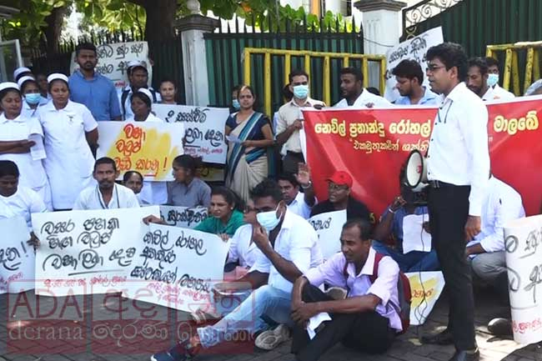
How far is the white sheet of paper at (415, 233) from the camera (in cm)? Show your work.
Endpoints: (416, 214), (416, 251)
Actual size ~ 30.5 cm
Size in the image = 251 - 214 = 37 px
Focal length ~ 640 px
Depth = focal length * actual size / size in the image = 640 * 30.5 / 37 = 527.6 cm
